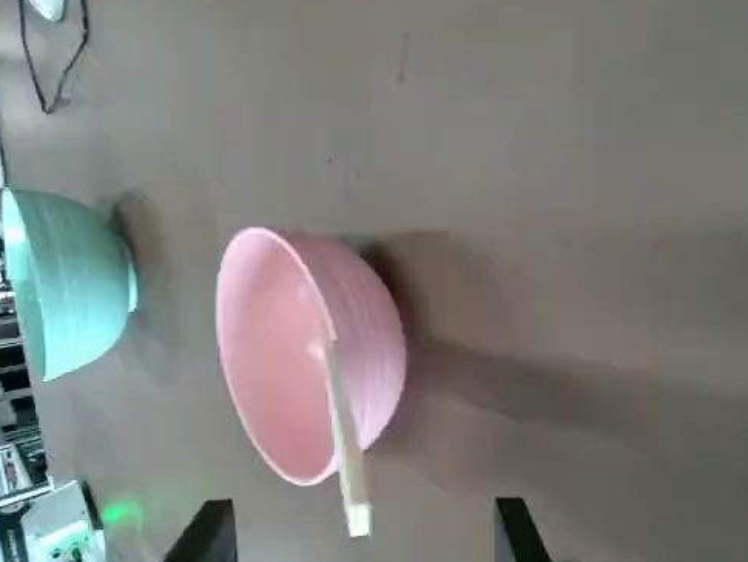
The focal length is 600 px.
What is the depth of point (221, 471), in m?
0.529
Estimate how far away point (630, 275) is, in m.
0.191
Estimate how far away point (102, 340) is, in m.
0.601
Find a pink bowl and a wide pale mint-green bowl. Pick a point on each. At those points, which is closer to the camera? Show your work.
Pink bowl: at (295, 292), depth ≈ 31.6 cm
Wide pale mint-green bowl: at (68, 266), depth ≈ 55.0 cm
Depths: 31.6 < 55.0
Closer: pink bowl
